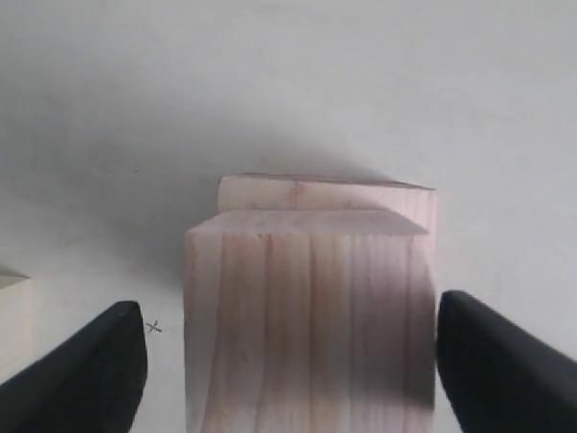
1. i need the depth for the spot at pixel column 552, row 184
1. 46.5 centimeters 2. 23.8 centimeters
2.
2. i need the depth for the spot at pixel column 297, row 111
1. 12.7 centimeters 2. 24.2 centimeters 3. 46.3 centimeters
2.
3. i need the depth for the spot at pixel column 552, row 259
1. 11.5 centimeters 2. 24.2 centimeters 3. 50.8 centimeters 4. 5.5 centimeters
2.
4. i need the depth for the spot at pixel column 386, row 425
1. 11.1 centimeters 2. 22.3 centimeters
1.
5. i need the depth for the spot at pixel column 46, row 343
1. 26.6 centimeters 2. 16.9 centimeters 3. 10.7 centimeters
1.
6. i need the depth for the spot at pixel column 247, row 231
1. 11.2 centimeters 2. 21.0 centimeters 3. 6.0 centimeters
1.
